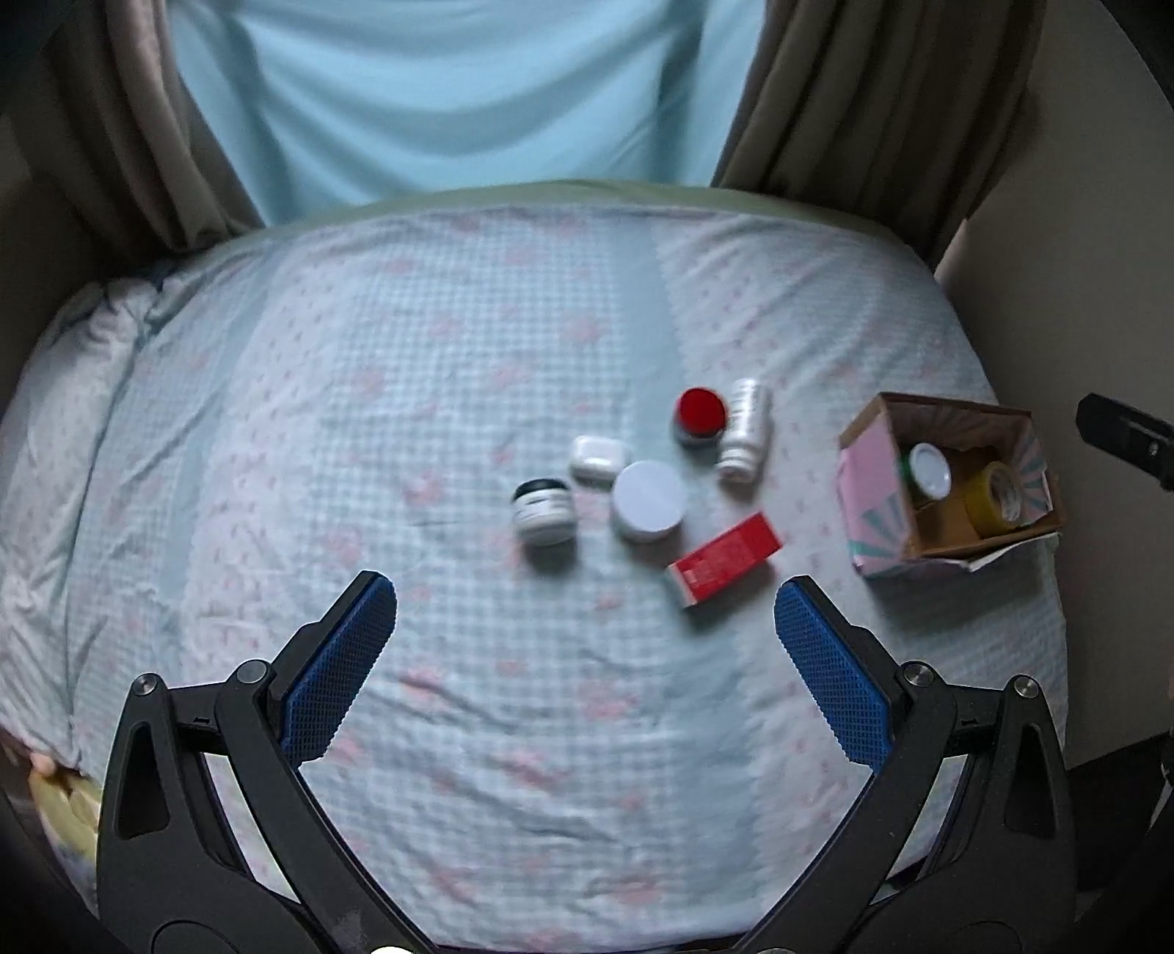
The light blue cloth at pixel (456, 96), compared to the red-lidded jar at pixel (699, 415), appears on the left side in the image.
In distance from the camera, the light blue cloth at pixel (456, 96) compared with the cardboard box at pixel (866, 481) is farther.
Measured along the camera's axes, the move that sends the white round jar at pixel (648, 501) to where the dark-lidded jar at pixel (544, 512) is comes to 91 millimeters left, 7 millimeters down and 20 millimeters back.
Distance to the camera of the white earbud case at pixel (600, 459), compared with the light blue cloth at pixel (456, 96): closer.
To be horizontally centred in the photo, the cardboard box at pixel (866, 481) would need to move left.
direction to move the red box at pixel (725, 560) to reach the dark-lidded jar at pixel (544, 512), left or right: left
